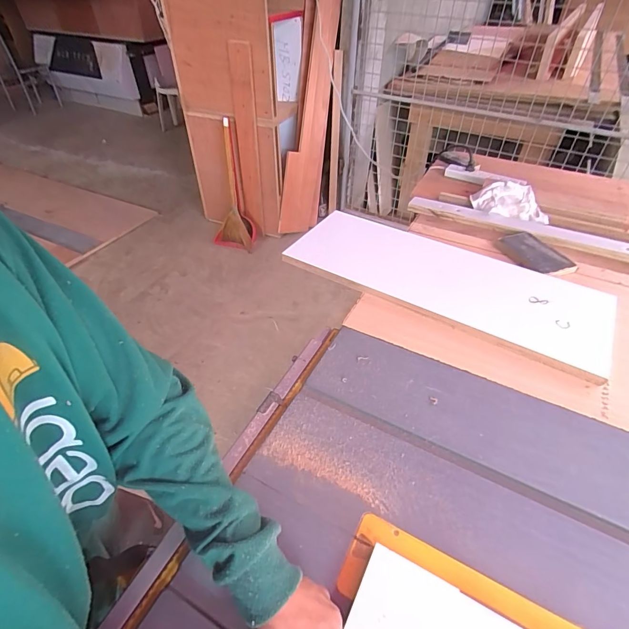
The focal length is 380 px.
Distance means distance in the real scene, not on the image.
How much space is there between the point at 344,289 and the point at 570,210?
1.09 meters

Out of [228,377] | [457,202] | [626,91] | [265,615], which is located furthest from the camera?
[626,91]

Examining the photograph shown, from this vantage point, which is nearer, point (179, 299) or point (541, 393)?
point (541, 393)

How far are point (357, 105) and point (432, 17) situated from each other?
50.8 cm

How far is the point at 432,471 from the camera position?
52.5cm

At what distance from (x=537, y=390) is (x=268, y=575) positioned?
50.5 centimetres

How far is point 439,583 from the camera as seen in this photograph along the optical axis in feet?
1.35

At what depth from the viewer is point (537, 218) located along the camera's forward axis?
3.319 feet

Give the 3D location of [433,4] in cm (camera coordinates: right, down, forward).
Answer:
(52.3, -136.3, 166.3)

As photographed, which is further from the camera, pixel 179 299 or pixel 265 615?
pixel 179 299

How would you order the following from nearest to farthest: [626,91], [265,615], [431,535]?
[265,615]
[431,535]
[626,91]

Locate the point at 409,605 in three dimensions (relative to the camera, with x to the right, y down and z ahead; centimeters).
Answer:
(10.1, 30.8, 40.0)

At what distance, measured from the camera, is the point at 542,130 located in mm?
1768

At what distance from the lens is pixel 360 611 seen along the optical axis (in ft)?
1.31

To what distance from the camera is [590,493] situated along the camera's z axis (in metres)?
0.50

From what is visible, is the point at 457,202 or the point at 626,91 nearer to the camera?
the point at 457,202

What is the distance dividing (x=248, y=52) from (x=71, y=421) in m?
1.80

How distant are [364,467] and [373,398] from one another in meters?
0.12

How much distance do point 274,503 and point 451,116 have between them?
2.07 metres

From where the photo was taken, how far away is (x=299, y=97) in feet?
6.86

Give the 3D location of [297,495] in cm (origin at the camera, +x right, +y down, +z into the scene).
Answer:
(-2.2, 24.0, 50.0)

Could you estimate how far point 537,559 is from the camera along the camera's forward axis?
1.472 ft

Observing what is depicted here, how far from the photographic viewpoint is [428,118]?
6.671ft
